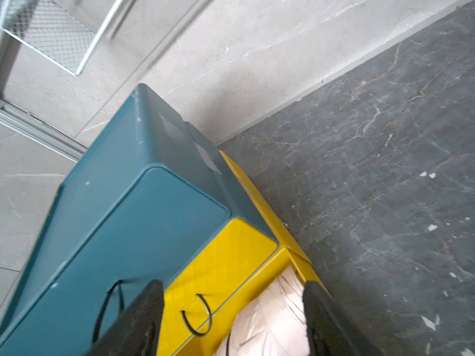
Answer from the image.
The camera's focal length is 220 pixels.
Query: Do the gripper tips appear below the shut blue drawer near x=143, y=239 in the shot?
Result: yes
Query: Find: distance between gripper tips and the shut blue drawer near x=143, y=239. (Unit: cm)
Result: 8.7 cm
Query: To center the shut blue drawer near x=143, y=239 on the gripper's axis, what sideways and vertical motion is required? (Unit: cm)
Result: left 6.7 cm; down 2.1 cm
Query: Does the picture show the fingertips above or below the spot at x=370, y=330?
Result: above
